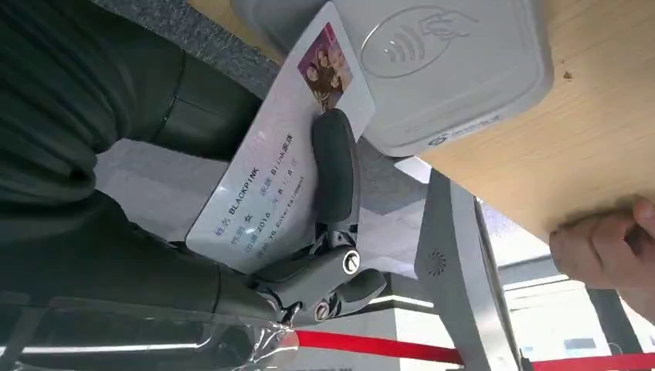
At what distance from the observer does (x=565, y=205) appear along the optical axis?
0.26 m

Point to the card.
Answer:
[271,171]

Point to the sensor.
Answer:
(448, 69)
